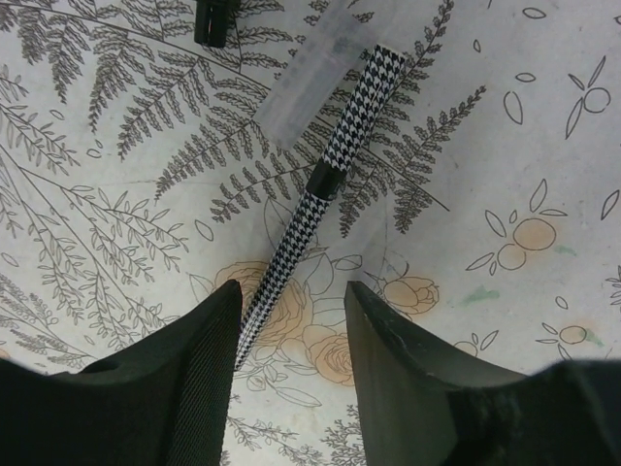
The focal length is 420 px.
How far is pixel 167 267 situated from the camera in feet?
0.52

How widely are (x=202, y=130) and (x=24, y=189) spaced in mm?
77

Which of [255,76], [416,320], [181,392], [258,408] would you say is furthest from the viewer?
[258,408]

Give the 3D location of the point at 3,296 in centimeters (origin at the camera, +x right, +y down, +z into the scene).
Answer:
(-13.6, 2.8, 17.8)

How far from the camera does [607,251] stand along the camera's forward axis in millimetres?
134

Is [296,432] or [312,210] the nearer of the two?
[312,210]

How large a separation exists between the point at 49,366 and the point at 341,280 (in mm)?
150

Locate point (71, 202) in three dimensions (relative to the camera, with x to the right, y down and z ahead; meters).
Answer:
(-0.089, -0.011, 0.153)

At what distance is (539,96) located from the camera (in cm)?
11.8

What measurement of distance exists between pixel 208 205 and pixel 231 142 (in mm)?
25

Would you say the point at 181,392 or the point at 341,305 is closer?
the point at 181,392

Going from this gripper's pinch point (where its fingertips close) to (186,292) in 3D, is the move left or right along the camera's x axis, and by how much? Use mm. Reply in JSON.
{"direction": "left", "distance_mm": 43}

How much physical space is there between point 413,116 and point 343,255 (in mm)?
52

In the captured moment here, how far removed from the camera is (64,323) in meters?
0.18

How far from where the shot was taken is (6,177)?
0.499 ft

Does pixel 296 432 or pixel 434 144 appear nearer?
pixel 434 144

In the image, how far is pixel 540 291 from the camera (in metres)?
0.14

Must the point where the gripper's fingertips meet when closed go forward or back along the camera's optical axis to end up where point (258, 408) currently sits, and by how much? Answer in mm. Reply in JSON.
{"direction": "forward", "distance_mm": 37}

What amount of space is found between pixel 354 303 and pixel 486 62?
7.6 cm

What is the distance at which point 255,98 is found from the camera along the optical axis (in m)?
0.13

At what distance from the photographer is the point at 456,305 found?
150 millimetres

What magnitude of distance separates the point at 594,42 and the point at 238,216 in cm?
11.4

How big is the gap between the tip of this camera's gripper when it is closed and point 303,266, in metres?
0.009

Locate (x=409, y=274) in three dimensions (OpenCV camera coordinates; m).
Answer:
(0.034, 0.014, 0.147)

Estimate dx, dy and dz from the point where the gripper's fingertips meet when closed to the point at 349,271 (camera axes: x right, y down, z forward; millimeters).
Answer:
(20, -6, 1)

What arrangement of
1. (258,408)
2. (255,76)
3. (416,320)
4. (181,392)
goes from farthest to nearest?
(258,408) → (416,320) → (255,76) → (181,392)

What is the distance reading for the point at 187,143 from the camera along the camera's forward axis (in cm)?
13.7
